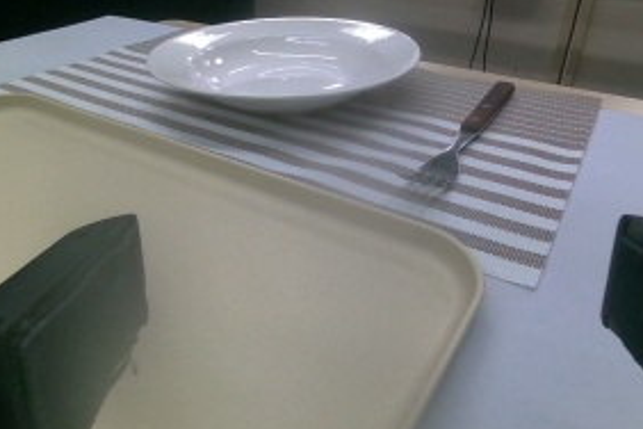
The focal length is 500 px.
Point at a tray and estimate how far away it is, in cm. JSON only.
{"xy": [315, 295], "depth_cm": 20.2}
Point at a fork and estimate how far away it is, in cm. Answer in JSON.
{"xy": [436, 172], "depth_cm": 29.3}
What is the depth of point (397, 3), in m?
1.486
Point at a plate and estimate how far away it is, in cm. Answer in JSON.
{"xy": [270, 65], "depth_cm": 44.2}
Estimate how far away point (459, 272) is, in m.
0.207
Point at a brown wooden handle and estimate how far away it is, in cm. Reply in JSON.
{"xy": [493, 101], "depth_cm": 36.7}
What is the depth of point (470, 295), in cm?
19.2
